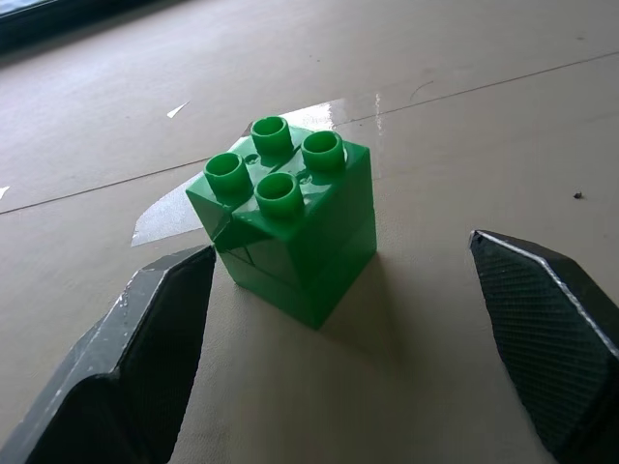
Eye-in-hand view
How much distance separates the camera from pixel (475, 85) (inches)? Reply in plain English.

The picture puts pixel (475, 85) at a depth of 6.5 inches.

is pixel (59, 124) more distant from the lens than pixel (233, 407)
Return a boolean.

true

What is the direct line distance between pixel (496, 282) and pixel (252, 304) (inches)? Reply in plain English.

The actual distance between pixel (496, 282) and pixel (252, 304) is close to 2.5 inches.

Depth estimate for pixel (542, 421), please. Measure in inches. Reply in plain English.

The depth of pixel (542, 421) is 2.9 inches.

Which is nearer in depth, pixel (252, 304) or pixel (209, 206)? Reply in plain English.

Of pixel (252, 304) and pixel (209, 206), the camera is closer to pixel (209, 206).

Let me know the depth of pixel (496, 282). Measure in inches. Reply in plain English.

Pixel (496, 282) has a depth from the camera of 3.5 inches.

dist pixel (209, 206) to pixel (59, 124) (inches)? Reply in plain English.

Taking depth into account, pixel (209, 206) and pixel (59, 124) are 7.6 inches apart.

